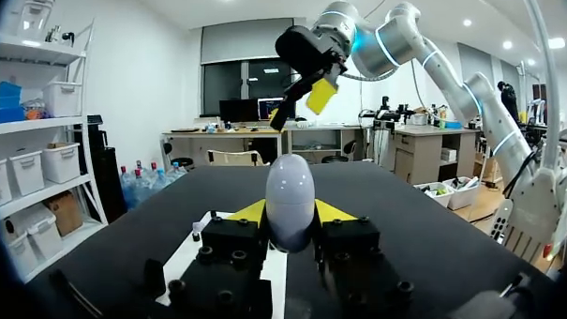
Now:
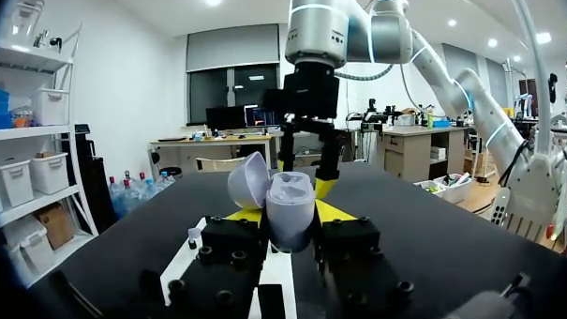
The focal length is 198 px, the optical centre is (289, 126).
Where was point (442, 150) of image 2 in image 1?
[453, 152]
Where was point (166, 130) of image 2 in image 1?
[179, 121]
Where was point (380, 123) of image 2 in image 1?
[392, 121]
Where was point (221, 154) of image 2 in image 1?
[233, 146]
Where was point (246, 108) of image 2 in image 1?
[259, 101]
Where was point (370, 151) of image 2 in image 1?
[381, 149]
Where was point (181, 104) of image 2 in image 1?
[195, 96]
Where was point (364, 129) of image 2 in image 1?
[376, 127]
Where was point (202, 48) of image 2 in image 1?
[217, 40]
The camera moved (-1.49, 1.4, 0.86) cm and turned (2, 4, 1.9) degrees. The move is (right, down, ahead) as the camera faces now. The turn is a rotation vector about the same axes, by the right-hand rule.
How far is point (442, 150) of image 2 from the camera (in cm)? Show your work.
Match in image 1: (453, 152)
Lens distortion: too large to triangulate
Estimated depth ≈ 160.2 cm
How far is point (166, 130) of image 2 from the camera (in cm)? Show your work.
Match in image 1: (179, 121)
Lens distortion: too large to triangulate
Estimated depth ≈ 263.1 cm
